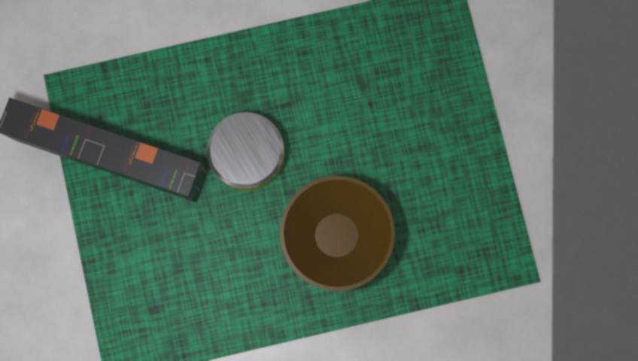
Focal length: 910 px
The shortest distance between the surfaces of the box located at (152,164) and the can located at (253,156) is 5 mm.
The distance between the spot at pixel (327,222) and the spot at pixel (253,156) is 112 mm.
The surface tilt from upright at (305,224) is 38°.
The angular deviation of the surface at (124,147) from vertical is 90°.
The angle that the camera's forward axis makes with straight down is 7°.
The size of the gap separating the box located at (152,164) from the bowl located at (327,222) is 100 mm.
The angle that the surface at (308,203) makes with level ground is 54°.
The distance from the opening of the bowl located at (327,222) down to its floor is 47 mm.
